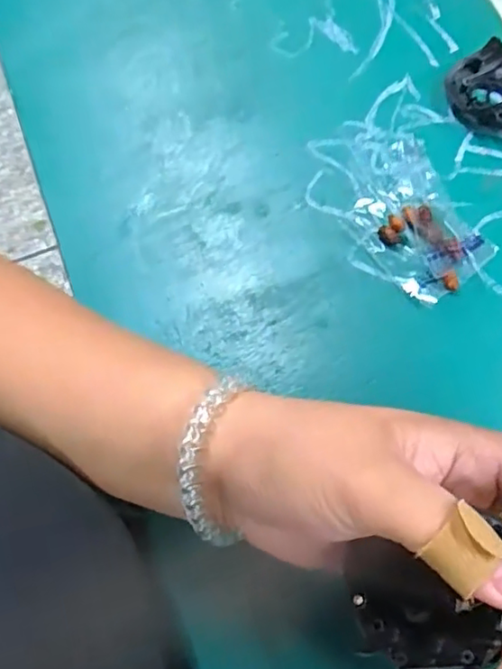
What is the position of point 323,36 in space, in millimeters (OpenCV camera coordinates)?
(48, -185, 394)

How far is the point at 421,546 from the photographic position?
0.153 m

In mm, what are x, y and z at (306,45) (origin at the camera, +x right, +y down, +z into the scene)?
(38, -180, 394)

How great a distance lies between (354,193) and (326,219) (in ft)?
0.074

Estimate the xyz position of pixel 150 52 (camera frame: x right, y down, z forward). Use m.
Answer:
(-0.061, -0.179, 0.421)

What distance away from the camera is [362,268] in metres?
0.329

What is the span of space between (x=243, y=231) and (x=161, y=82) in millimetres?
123

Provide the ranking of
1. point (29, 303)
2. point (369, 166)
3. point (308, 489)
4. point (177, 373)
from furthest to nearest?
point (369, 166) > point (29, 303) > point (177, 373) > point (308, 489)

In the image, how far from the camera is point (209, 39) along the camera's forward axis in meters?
0.418

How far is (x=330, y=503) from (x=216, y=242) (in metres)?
0.212

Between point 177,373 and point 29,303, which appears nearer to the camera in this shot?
point 177,373

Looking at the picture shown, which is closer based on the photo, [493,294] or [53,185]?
[493,294]

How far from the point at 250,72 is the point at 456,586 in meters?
0.340

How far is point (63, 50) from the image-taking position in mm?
434

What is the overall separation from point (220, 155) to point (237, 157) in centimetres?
1.0

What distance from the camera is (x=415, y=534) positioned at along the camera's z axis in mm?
154

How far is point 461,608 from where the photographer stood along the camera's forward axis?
0.166 metres

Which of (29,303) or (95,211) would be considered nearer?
(29,303)

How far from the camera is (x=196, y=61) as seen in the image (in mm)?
412

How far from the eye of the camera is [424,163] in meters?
0.346

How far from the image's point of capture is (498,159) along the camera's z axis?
13.39 inches

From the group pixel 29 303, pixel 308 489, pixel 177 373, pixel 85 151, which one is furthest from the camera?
pixel 85 151

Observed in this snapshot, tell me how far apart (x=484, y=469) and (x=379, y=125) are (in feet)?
0.802
